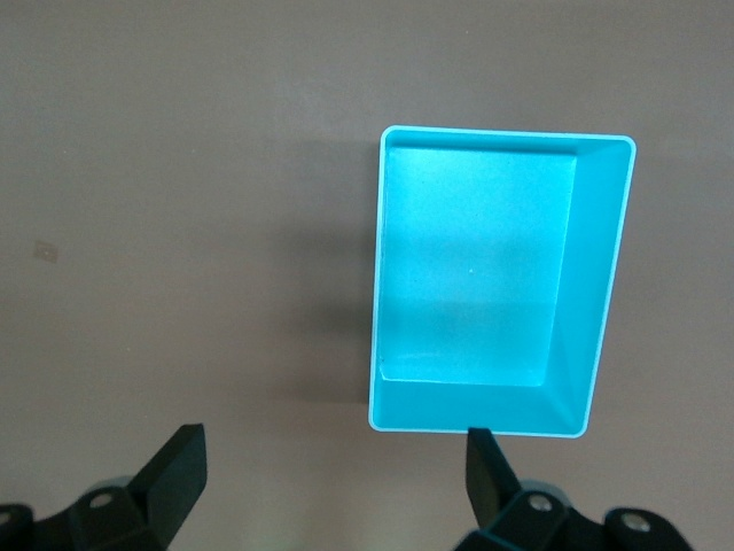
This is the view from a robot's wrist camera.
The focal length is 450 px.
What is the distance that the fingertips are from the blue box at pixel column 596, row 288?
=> 15.0 inches.
